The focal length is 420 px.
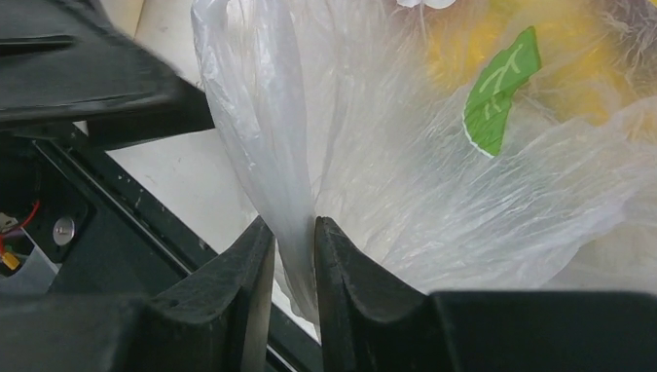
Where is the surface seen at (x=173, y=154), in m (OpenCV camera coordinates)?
(-0.145, -0.030, 0.386)

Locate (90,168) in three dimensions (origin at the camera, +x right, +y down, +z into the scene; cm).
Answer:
(-24.8, -1.8, 42.2)

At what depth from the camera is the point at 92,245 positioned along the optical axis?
1.305 feet

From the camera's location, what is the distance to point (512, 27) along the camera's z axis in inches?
10.72

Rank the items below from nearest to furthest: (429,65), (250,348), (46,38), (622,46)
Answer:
1. (250,348)
2. (46,38)
3. (622,46)
4. (429,65)

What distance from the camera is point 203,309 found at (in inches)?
2.68

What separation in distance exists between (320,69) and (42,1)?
22.4 cm

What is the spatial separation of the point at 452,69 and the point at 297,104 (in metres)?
0.183

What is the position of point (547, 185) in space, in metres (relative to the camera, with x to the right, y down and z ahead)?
(0.133, -0.001, 0.265)

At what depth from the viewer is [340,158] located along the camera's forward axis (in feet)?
1.053

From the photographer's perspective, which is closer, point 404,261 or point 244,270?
point 244,270

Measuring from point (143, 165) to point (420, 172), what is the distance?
262 millimetres

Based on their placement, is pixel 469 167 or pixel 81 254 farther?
pixel 81 254

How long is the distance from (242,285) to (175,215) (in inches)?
12.37

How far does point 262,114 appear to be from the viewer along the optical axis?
136 mm

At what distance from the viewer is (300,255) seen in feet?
0.461

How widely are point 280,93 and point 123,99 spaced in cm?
5.1

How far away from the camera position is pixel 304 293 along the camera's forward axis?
0.146 m

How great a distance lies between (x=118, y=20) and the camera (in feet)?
1.277

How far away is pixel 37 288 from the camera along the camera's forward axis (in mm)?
413

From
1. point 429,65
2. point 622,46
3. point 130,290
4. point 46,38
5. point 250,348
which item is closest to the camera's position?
point 250,348

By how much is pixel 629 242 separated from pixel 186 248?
1.045ft

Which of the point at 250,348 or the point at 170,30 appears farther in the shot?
the point at 170,30
